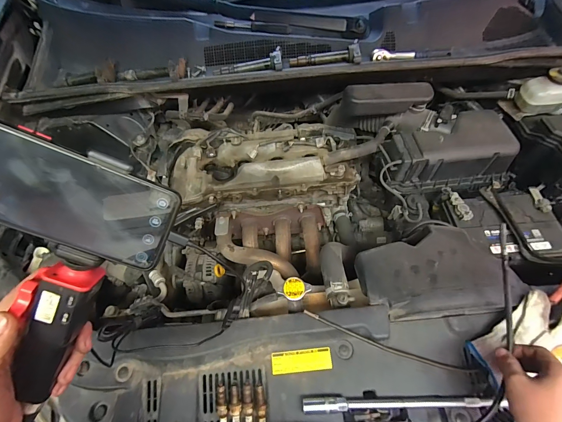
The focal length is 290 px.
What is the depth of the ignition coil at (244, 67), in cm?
69.1
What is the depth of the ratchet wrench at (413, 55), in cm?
69.3
